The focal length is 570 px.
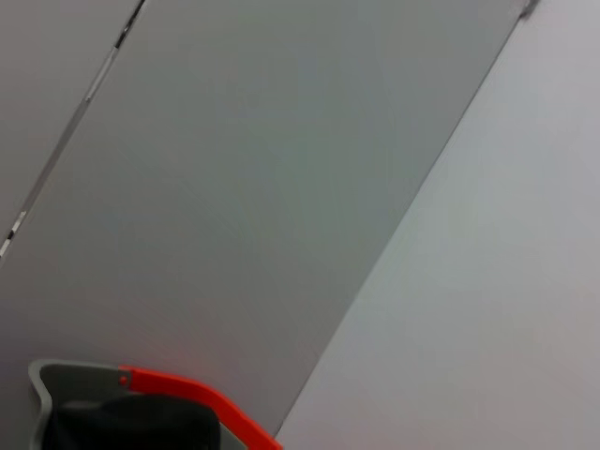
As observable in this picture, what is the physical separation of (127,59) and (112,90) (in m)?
0.033

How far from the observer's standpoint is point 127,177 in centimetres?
57.5

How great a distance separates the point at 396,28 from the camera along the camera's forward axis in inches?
25.91

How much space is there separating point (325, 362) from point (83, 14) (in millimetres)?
479

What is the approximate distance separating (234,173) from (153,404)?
25.4 centimetres

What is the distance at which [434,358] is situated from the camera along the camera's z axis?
0.619 m

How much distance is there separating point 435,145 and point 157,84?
1.139 feet

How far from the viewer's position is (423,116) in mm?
701

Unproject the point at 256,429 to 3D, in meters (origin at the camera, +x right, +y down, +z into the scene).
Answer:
(-0.054, 0.220, 0.618)

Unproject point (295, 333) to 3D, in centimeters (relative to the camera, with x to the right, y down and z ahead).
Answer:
(-1.3, 13.3, 70.9)

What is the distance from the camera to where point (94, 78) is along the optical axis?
0.544m

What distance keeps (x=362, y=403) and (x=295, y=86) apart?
0.371m

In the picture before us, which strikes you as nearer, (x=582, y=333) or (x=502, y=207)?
(x=582, y=333)

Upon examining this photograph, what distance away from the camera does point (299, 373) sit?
72.7cm

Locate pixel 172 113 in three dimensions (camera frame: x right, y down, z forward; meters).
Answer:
(-0.135, -0.115, 0.579)

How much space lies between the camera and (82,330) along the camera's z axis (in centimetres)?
59.1

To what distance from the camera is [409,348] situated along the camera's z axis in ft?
2.127

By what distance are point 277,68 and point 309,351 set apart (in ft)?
1.145

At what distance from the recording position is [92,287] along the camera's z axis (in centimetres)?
58.4

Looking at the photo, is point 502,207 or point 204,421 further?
point 502,207

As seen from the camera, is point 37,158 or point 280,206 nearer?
point 37,158

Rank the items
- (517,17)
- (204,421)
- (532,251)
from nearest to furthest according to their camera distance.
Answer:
(204,421), (532,251), (517,17)

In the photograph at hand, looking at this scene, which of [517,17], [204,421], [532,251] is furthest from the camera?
[517,17]
